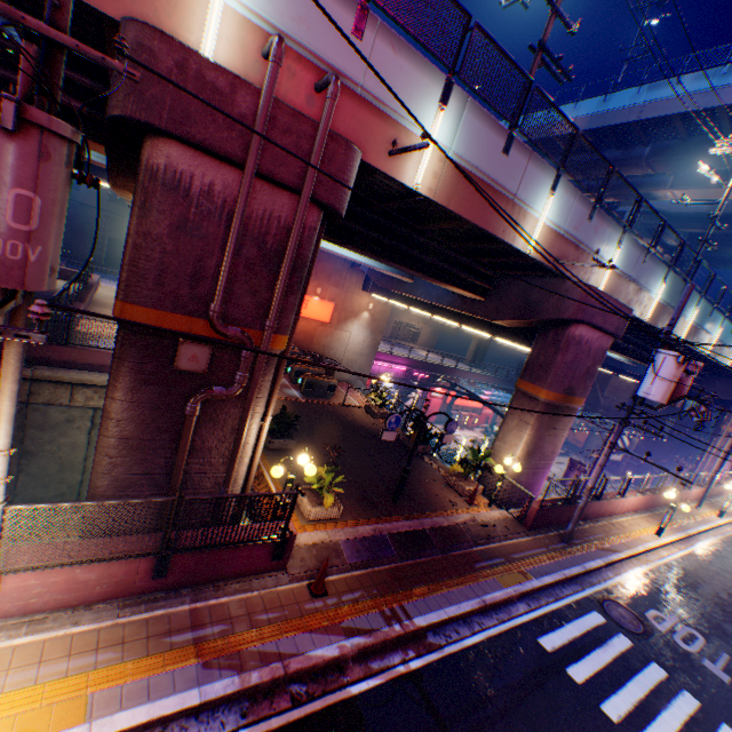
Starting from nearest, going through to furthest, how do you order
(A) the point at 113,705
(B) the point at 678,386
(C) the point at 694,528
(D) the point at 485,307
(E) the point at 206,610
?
(A) the point at 113,705 → (E) the point at 206,610 → (B) the point at 678,386 → (D) the point at 485,307 → (C) the point at 694,528

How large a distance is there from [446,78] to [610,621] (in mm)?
15309

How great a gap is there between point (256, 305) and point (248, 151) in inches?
109

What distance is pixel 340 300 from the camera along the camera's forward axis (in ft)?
90.9

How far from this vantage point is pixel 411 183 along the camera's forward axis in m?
9.16

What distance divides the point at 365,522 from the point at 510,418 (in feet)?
26.4

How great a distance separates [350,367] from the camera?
30.2 metres

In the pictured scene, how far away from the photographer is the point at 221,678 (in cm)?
595

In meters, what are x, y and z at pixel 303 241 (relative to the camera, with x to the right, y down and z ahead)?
(-1.29, -2.57, 7.59)

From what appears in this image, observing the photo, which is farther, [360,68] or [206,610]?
[360,68]

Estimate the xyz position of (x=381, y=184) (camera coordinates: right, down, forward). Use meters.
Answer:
(0.44, -5.20, 10.49)

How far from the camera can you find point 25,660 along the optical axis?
17.6 feet

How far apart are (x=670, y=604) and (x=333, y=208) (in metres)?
16.7

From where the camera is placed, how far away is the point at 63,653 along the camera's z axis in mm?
5602

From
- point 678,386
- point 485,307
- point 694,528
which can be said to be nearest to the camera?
point 678,386

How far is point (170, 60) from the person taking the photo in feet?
18.2

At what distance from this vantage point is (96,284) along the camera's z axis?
83.6 ft

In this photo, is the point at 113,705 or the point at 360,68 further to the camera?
the point at 360,68

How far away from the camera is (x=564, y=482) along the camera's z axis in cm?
2106

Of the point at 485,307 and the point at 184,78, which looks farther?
the point at 485,307

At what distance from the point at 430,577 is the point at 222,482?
598 centimetres

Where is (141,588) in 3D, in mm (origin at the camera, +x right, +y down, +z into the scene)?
(-4162, 4119, 6777)

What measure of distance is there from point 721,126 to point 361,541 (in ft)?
117
